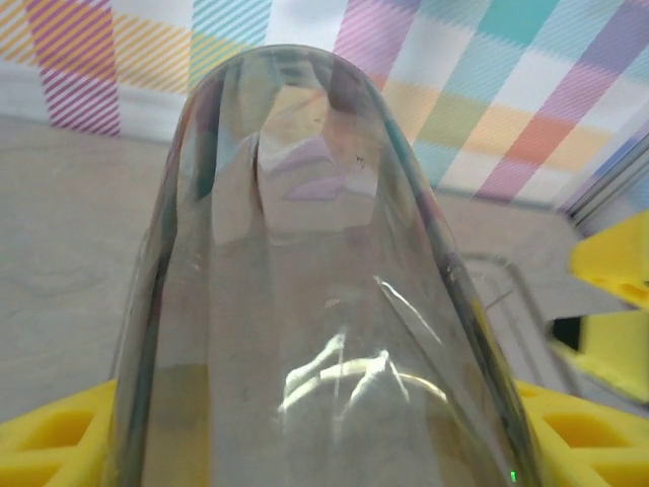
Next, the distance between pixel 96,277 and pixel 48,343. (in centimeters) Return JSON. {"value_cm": 8.0}
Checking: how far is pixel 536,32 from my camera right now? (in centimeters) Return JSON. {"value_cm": 53.4}
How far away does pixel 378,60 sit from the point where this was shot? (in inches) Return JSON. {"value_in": 21.0}
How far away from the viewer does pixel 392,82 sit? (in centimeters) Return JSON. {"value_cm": 56.0}
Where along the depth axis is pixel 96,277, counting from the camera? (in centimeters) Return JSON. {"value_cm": 41.7}
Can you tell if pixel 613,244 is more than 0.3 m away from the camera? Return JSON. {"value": false}
